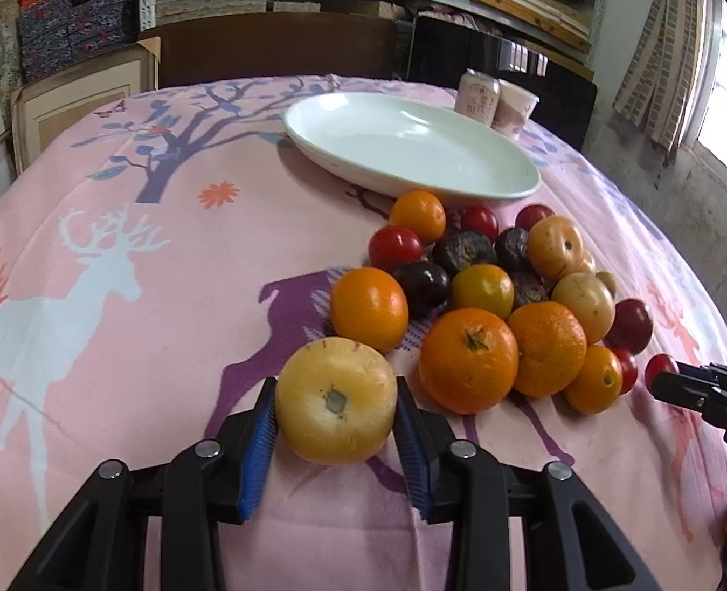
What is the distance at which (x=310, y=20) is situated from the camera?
819mm

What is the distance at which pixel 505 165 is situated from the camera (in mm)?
323

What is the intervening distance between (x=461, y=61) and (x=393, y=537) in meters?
3.02

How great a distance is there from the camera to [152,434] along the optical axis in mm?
109

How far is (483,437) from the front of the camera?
13.7 centimetres

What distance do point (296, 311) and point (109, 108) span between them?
562 mm

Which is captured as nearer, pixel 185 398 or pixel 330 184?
pixel 185 398

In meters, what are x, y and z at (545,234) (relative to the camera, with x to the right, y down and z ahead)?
(0.113, -0.038, 0.181)

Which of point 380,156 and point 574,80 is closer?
point 380,156

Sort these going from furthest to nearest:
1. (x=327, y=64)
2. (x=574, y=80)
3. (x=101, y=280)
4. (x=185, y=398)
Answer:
1. (x=574, y=80)
2. (x=327, y=64)
3. (x=101, y=280)
4. (x=185, y=398)

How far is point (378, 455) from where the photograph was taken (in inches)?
4.96

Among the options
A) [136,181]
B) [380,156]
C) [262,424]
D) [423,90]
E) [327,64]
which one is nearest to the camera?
[262,424]

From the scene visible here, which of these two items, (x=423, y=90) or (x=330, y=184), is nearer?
(x=330, y=184)

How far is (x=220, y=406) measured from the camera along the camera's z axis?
12.6 centimetres

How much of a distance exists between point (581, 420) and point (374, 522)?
0.420 ft

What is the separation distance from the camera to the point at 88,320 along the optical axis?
13.4cm

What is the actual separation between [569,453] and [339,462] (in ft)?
0.41

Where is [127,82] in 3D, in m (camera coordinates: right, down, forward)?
(-0.749, -0.719, 0.712)

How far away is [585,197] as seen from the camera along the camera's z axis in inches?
13.61

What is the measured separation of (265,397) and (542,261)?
0.17 meters

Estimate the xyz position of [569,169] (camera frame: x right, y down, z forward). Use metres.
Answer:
(0.318, -0.193, 0.410)

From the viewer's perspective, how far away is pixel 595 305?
14.4cm

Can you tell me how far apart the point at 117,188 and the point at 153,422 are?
0.732 feet
